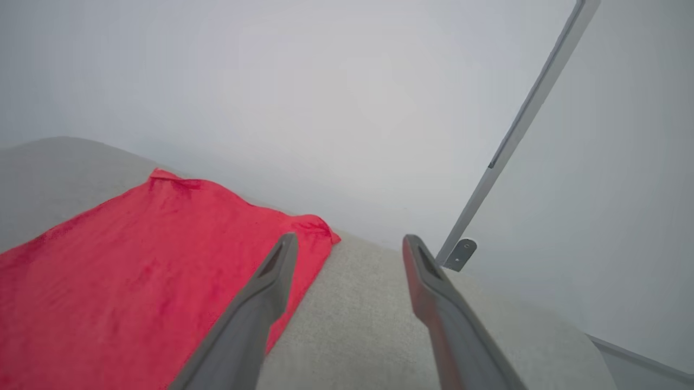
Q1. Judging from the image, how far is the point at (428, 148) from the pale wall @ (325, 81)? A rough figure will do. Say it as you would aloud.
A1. nine inches

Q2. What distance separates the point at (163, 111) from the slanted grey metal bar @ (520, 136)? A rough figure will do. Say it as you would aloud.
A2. thirty inches

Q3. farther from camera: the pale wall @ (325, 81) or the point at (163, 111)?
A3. the point at (163, 111)

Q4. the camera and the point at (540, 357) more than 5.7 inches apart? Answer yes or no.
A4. yes

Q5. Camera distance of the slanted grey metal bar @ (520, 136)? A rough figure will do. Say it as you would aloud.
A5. seventeen inches

